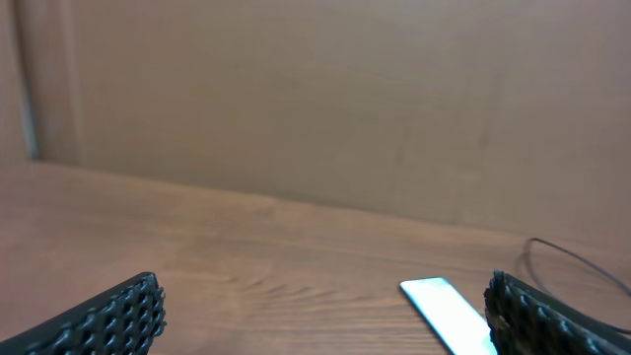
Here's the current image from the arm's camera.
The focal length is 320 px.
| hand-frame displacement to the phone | Right: 171 mm, then down: 252 mm, then forward: 194 mm |
